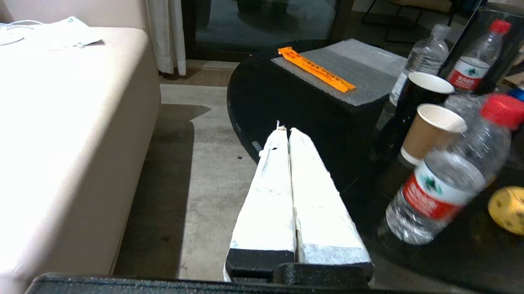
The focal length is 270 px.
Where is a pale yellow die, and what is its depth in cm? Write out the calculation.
Location: (506, 201)
Edges: (505, 187), (505, 229)
Span in pixels = 229 - 187 = 42 px
Physical span ~ 6.3 cm
Depth = focal length * physical span / span in pixels = 270 * 6.3 / 42 = 40.5 cm
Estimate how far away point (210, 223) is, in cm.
84.9
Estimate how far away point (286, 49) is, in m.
0.817
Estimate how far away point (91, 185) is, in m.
0.450
